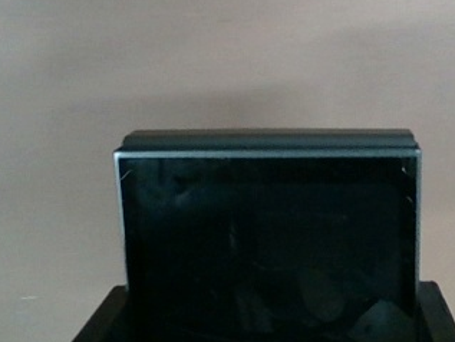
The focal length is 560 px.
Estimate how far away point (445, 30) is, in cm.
22.6
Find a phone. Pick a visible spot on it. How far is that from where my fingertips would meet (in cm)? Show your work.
Where the fingertips would meet: pixel (275, 301), depth ≈ 16.4 cm
Phone: pixel (271, 240), depth ≈ 13.2 cm
Ahead = object depth - fingertip depth = 13.2 - 16.4 = -3.2 cm
Right of the fingertips ≈ 0.1 cm
Down from the fingertips ≈ -2.6 cm
Distance = √(ahead² + right² + down²) = √((-3.2)² + 0.1² + (-2.6)²) = 4.1 cm
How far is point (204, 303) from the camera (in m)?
0.136
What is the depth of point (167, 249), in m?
0.134
